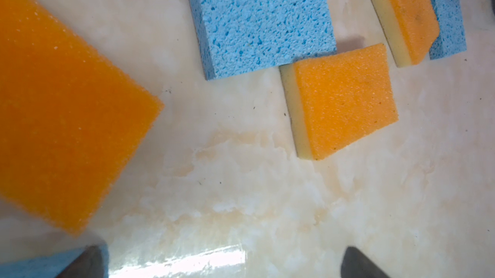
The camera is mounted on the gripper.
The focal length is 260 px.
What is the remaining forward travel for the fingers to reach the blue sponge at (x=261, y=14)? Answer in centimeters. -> 12.5 cm.
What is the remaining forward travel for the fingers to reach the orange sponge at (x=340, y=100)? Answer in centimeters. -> 12.3 cm.
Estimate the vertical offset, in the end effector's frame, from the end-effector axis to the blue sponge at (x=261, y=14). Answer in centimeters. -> In the tool frame, the vertical correction needed to align with the blue sponge at (x=261, y=14) is 6.7 cm up.
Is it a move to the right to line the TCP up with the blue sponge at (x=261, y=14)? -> yes
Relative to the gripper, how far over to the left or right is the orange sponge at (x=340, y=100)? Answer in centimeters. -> 9.8 cm right to line up with the orange sponge at (x=340, y=100).
